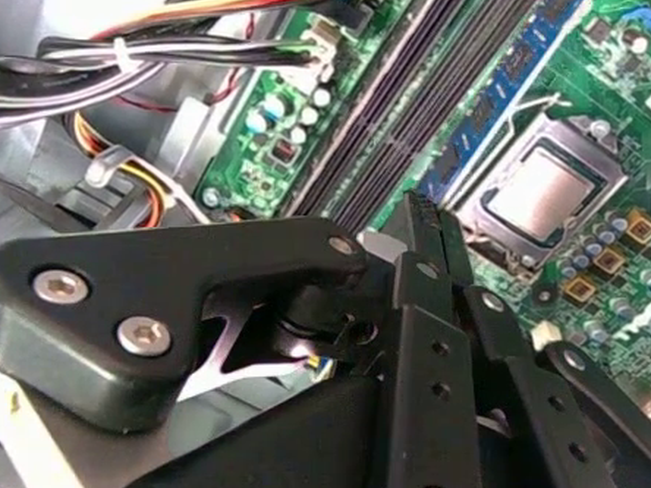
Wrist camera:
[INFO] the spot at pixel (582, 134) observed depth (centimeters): 22
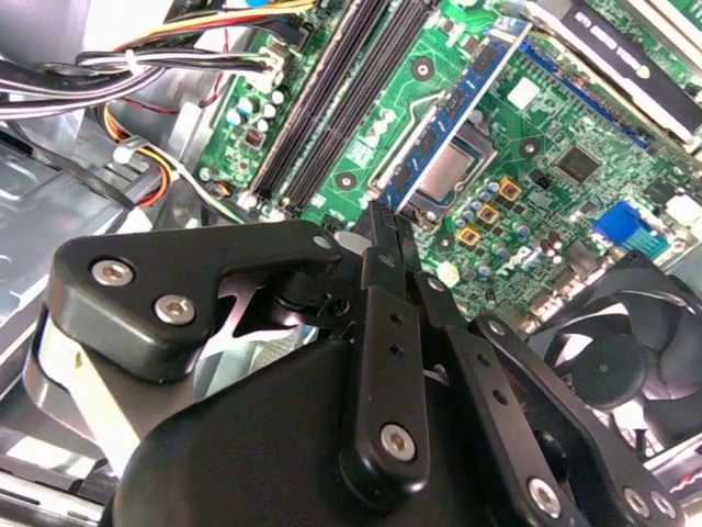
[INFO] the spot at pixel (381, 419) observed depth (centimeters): 7
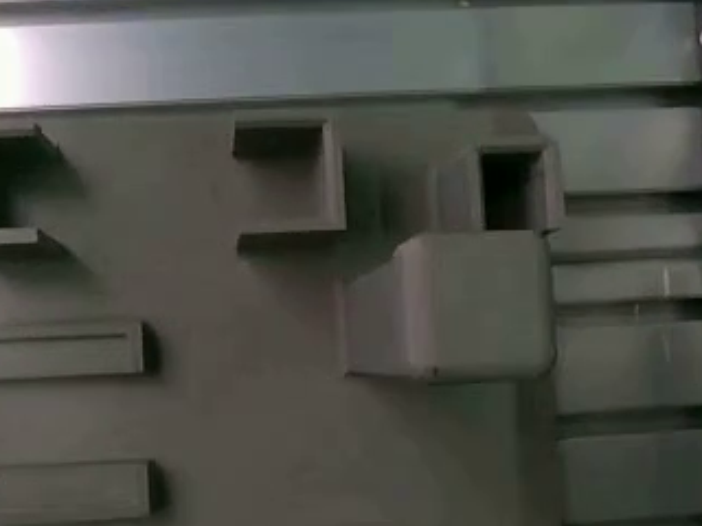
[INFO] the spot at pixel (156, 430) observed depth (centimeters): 29
